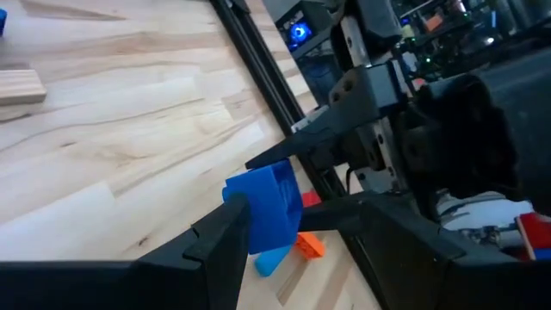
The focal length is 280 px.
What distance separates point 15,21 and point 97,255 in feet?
0.777

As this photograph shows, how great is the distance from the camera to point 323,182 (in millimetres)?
550

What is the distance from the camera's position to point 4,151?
22.7 cm

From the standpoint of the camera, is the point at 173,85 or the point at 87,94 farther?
the point at 173,85

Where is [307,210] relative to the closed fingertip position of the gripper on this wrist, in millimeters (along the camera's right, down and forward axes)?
(6, 11, 46)

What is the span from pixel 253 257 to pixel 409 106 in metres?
0.303

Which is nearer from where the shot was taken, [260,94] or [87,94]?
[87,94]

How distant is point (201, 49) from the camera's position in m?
0.446

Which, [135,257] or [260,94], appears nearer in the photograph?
[135,257]

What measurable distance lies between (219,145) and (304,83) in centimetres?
35.4

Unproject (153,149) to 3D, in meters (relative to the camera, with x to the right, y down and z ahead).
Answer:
(-0.146, -0.009, 0.327)

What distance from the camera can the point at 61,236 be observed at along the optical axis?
23.6 centimetres

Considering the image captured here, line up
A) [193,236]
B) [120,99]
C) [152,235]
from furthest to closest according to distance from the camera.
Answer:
[120,99] > [152,235] > [193,236]

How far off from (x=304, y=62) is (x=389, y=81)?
7.660 ft

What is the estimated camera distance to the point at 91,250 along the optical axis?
0.812 feet

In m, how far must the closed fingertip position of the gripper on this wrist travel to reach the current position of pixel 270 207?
0.014

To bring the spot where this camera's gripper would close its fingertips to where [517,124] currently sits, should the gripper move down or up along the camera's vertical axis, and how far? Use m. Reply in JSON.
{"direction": "up", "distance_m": 0.031}

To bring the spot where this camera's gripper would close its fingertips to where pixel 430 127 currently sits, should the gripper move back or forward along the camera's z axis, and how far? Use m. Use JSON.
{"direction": "forward", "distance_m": 0.032}

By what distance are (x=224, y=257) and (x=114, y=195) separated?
25.5 centimetres

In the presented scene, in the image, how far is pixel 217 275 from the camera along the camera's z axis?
0.067 metres

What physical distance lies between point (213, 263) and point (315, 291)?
0.438 meters

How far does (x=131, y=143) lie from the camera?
309 millimetres

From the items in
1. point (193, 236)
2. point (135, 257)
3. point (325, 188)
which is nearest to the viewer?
point (193, 236)

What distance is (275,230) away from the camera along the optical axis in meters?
0.115

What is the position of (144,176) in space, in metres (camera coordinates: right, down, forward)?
(-0.148, 0.022, 0.307)

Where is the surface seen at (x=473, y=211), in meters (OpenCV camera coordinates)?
(2.069, 0.572, 2.916)

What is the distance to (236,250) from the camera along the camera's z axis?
0.270ft
